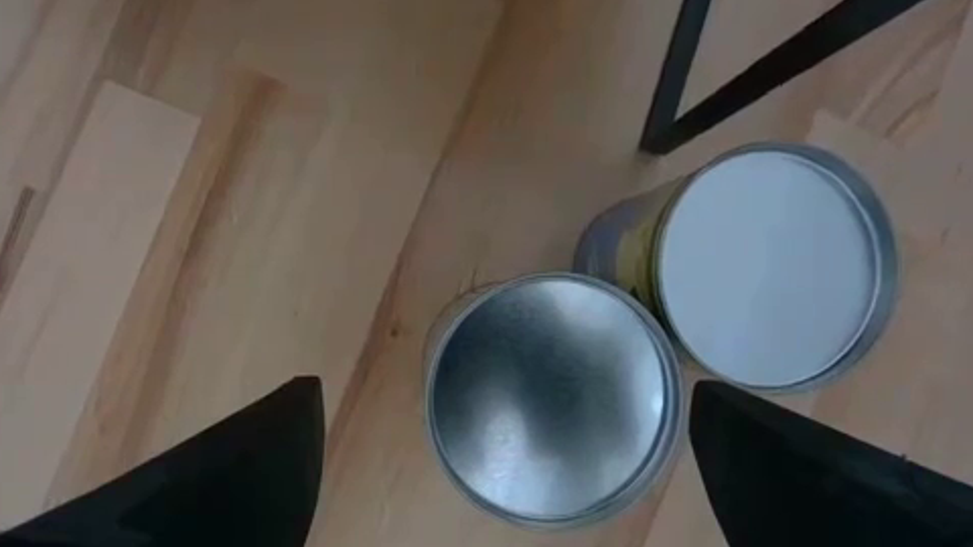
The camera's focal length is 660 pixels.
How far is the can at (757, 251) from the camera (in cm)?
18.4
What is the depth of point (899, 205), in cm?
27.9
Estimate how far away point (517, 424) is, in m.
0.174
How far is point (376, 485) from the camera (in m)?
0.264
